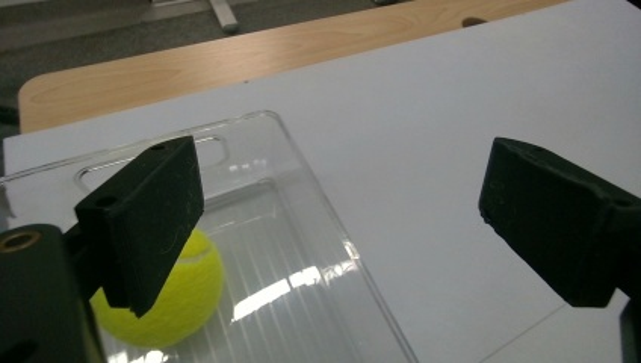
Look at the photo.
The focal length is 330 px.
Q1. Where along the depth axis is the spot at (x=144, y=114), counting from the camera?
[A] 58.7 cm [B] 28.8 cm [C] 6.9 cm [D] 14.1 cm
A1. B

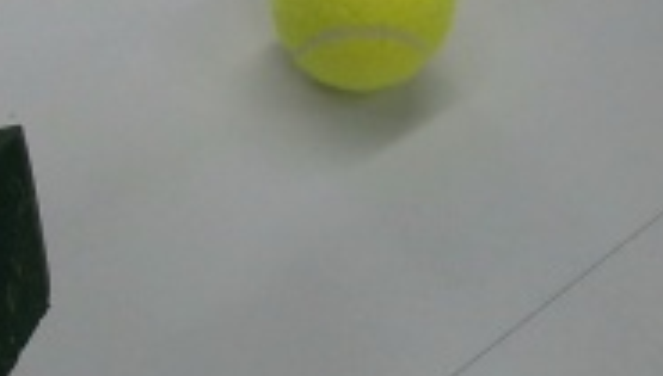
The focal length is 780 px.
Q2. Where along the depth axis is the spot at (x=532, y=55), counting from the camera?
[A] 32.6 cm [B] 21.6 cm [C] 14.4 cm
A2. A

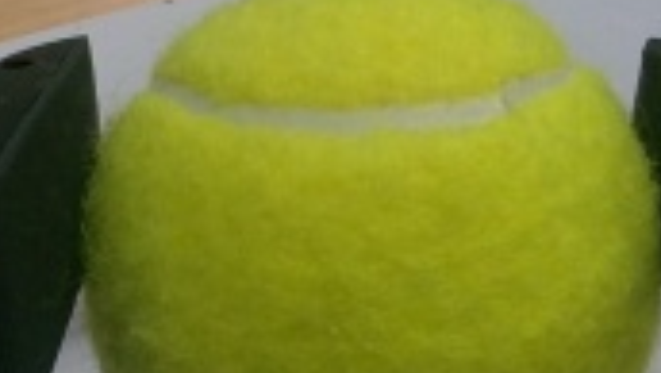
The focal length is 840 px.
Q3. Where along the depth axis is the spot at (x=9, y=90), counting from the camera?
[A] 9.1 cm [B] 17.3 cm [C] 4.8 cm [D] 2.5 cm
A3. A

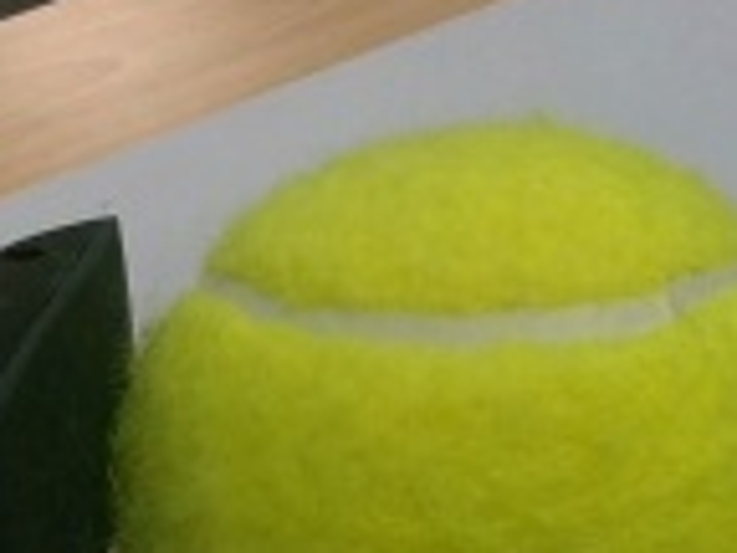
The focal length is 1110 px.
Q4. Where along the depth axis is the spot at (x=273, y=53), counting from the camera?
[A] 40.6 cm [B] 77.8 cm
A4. A

